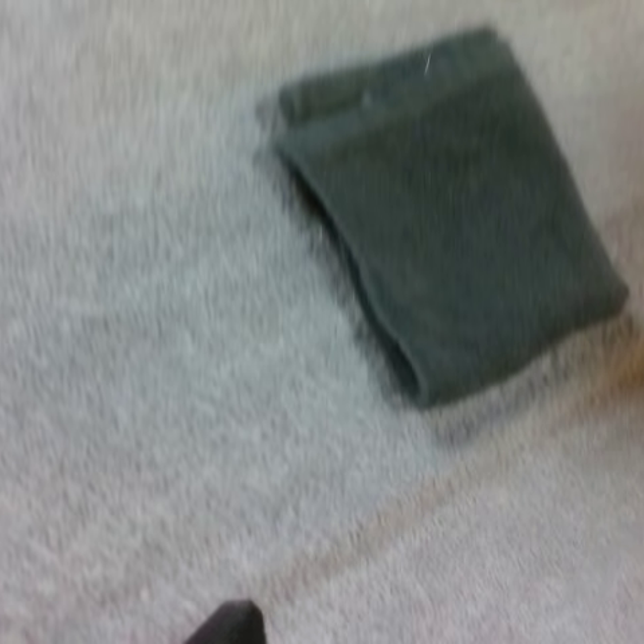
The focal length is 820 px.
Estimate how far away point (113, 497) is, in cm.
25.1
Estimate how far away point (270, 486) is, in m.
0.28
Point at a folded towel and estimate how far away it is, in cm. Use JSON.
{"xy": [452, 216], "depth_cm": 36.5}
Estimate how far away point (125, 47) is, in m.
0.30
